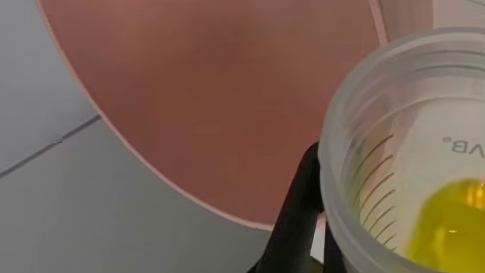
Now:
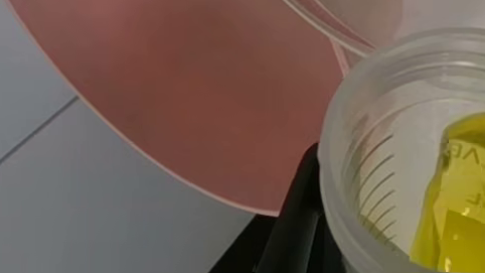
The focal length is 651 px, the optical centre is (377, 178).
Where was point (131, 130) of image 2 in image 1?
[136, 132]
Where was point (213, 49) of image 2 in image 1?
[228, 66]
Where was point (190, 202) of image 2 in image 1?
[161, 257]
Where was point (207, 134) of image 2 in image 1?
[213, 144]
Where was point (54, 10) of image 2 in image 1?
[80, 3]
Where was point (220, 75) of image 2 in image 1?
[232, 90]
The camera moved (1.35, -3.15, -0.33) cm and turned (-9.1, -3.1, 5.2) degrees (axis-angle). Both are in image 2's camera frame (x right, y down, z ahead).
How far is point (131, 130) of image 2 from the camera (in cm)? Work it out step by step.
In image 1: (136, 132)
Lens distortion: small
Corrected for the turn = (136, 132) rotated by (9.1, 3.1, -5.2) degrees = (163, 49)
Parallax in y = 49 - 130 = -81 px
Pixels from centre = 49 - 178 = -129 px
Depth = (focal length * move down - pixels from centre * move ahead) / parallax = (651 * (-3.15) - (-129) * (-0.33)) / (-81) = (-2050.65 - 42.57) / (-81) = -2093.22 / (-81) = 25.8 cm
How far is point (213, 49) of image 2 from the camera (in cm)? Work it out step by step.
In image 1: (228, 66)
Lens distortion: small
Corrected for the turn = (228, 66) rotated by (9.1, 3.1, -5.2) degrees = (245, -29)
Parallax in y = -29 - 49 = -78 px
Pixels from centre = -29 - 178 = -207 px
Depth = (focal length * move down - pixels from centre * move ahead) / parallax = (651 * (-3.15) - (-207) * (-0.33)) / (-78) = (-2050.65 - 68.31) / (-78) = -2118.96 / (-78) = 27.2 cm
